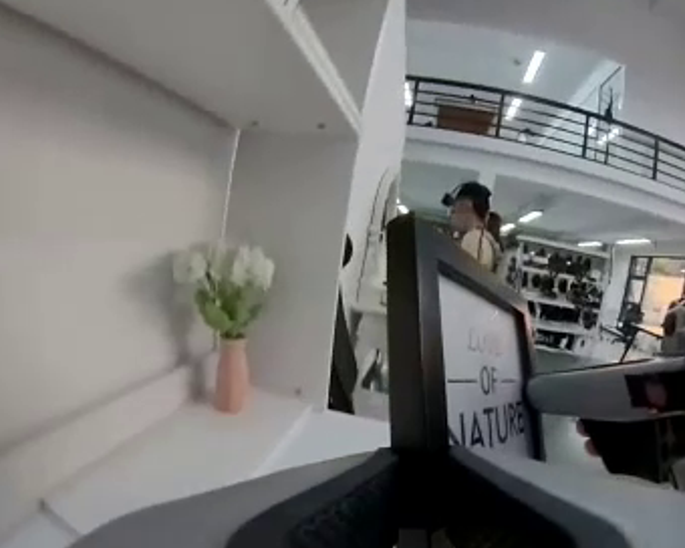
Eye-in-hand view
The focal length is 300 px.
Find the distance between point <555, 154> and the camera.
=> 355.9 cm
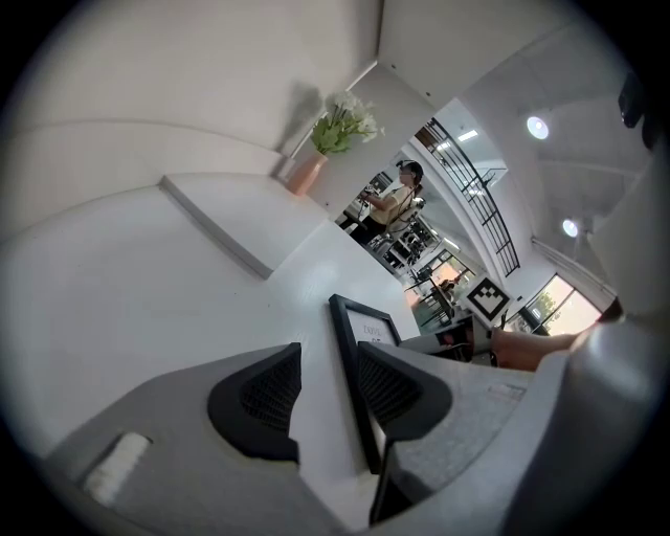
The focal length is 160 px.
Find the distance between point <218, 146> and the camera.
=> 18.1 cm
